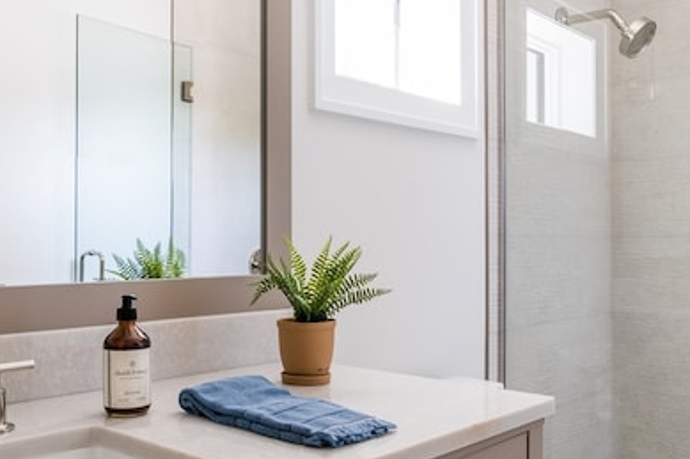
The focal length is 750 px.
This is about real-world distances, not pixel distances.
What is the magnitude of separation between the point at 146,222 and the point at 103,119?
195 millimetres

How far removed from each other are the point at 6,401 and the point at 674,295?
196cm

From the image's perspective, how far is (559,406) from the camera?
2.35m

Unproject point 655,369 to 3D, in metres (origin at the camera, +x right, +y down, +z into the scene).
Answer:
(0.94, 0.43, 2.35)

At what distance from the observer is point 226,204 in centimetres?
147

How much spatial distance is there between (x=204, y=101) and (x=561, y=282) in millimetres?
1374

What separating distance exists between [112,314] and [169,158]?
0.32 metres

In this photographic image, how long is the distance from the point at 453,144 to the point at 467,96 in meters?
0.15

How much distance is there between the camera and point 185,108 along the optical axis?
141cm

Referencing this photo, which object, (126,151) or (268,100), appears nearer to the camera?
(126,151)

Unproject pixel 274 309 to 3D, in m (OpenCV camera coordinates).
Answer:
(-0.15, 0.16, 1.52)

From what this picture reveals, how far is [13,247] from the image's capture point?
1.10m

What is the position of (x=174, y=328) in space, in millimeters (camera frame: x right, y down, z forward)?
(-301, 176, 1306)

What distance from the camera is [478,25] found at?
2.21 metres

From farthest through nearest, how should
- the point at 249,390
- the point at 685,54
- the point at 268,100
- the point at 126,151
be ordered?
the point at 685,54
the point at 268,100
the point at 126,151
the point at 249,390

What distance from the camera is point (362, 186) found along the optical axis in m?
1.77

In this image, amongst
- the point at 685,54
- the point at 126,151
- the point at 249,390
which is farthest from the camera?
the point at 685,54

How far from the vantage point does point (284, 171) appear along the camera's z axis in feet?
5.13

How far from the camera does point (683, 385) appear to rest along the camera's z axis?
7.60 feet

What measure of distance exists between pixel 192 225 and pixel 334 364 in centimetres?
44

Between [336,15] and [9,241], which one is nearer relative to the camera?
[9,241]

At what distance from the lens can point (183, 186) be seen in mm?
1394
